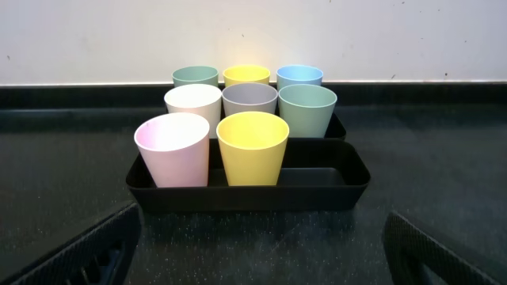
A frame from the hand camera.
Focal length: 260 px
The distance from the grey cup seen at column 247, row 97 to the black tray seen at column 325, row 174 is 0.15 m.
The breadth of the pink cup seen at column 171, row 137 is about 0.07 m.
